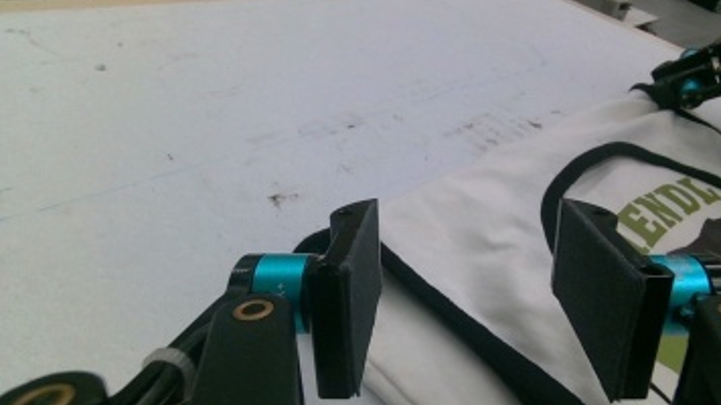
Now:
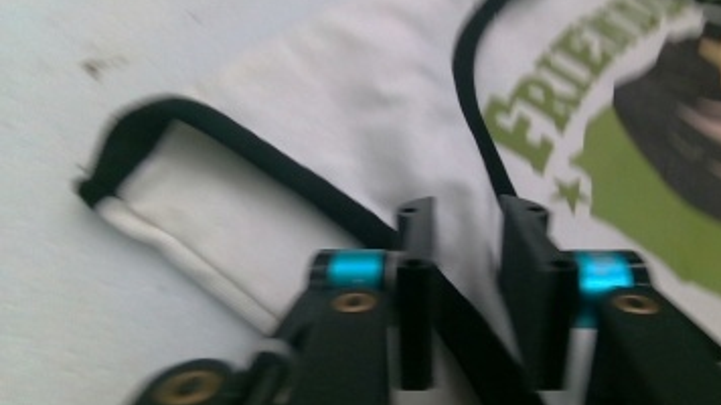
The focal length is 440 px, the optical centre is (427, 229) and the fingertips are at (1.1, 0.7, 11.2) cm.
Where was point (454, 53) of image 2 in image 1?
[541, 211]
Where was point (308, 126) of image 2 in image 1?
[433, 256]
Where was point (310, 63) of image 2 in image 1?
[436, 211]
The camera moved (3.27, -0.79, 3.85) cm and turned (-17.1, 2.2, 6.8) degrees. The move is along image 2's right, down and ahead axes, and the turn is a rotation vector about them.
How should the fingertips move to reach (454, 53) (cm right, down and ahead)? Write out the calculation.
Match in image 1: (541, 211)
Lens distortion: small
Corrected for the turn = (541, 211) rotated by (17.1, -2.2, -6.8) degrees = (519, 61)
Shift in x = 519 - 454 = 65 px
Pixels from centre = 519 - 427 = 92 px
Depth = (focal length * move right - pixels from centre * move ahead) / shift = (440 * 3.27 - 92 * 3.85) / 65 = (1438.8 - 354.2) / 65 = 1084.6 / 65 = 16.7 cm
Right of the camera = (x - centre x) * depth / focal length = (454 - 427) * 16.7 / 440 = 1.0 cm
Down from the camera = (y - centre y) * depth / focal length = (53 - 229) * 16.7 / 440 = -6.7 cm
From the fingertips = (right, down, depth) - fingertips = (1.0, -6.7, 16.7) - (1.1, 0.7, 11.2) = (-0.1, -7.4, 5.5) cm
Would the fingertips close on that exact spot? no
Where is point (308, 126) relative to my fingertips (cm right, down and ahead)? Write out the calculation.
Match in image 1: (433, 256)
Lens distortion: small
Corrected for the turn = (433, 256) rotated by (17.1, -2.2, -6.8) degrees = (411, 123)
Shift in x = 411 - 308 = 103 px
Pixels from centre = 411 - 427 = -16 px
Depth = (focal length * move right - pixels from centre * move ahead) / shift = (440 * 3.27 - (-16) * 3.85) / 103 = (1438.8 - (-61.6)) / 103 = 1500.4 / 103 = 14.6 cm
Right of the camera = (x - centre x) * depth / focal length = (308 - 427) * 14.6 / 440 = -3.9 cm
Down from the camera = (y - centre y) * depth / focal length = (126 - 229) * 14.6 / 440 = -3.4 cm
From the fingertips = (right, down, depth) - fingertips = (-3.9, -3.4, 14.6) - (1.1, 0.7, 11.2) = (-5.0, -4.1, 3.4) cm
Would the fingertips close on that exact spot? no
